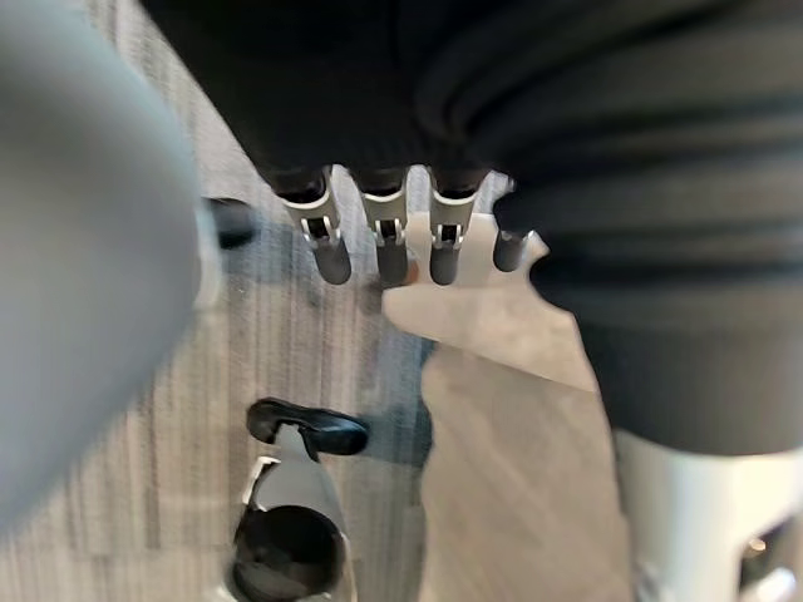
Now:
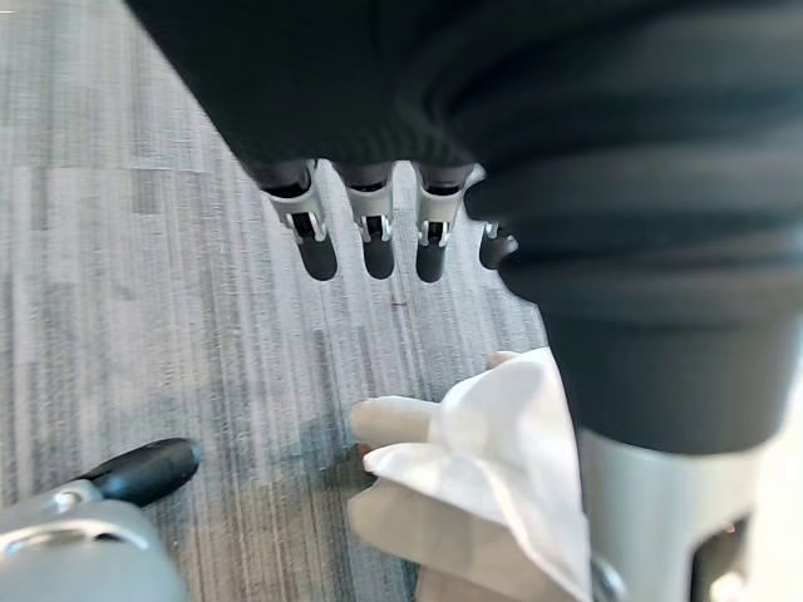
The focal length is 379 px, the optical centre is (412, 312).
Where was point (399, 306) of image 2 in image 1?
hidden
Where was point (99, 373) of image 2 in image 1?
[192, 129]
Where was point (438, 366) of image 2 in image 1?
hidden
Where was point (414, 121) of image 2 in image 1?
on the gripper
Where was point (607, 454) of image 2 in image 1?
on the gripper
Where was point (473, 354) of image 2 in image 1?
hidden
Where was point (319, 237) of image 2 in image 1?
on the gripper
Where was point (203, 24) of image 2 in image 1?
on the gripper
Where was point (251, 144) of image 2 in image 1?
on the gripper
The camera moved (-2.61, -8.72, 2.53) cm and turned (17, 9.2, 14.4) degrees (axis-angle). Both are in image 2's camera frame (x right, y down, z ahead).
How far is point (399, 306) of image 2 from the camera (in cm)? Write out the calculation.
In image 1: hidden, so can't triangulate
Estimated depth ~ 67.8 cm
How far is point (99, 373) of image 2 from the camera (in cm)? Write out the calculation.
In image 1: (192, 129)
Lens distortion: small
Without the rotation = (192, 129) rotated by (-17, -9.2, -14.4) degrees = (95, 308)
Shift in y = 308 - 373 = -65 px
Pixels from centre = 308 - 312 = -4 px
Depth = (focal length * move down - pixels from centre * move ahead) / shift = (379 * (-8.72) - (-4) * 2.53) / (-65) = (-3304.88 - (-10.12)) / (-65) = -3294.76 / (-65) = 50.7 cm
